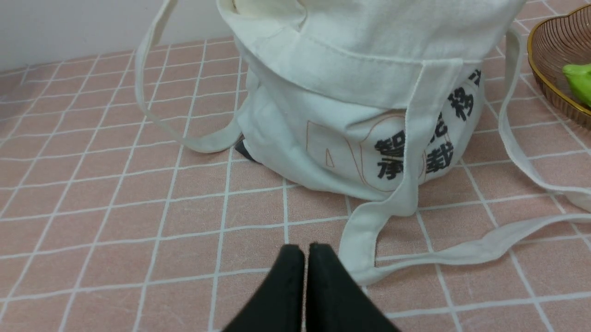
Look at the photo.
Prompt: Of the point at (106, 31) and the point at (274, 314), which one is farther from the camera?
Response: the point at (106, 31)

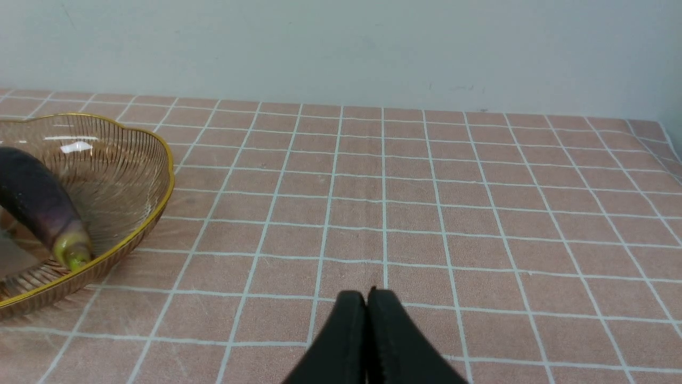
Prompt: Of the point at (654, 206) and the point at (297, 54), which one is farther from the camera?
Response: the point at (297, 54)

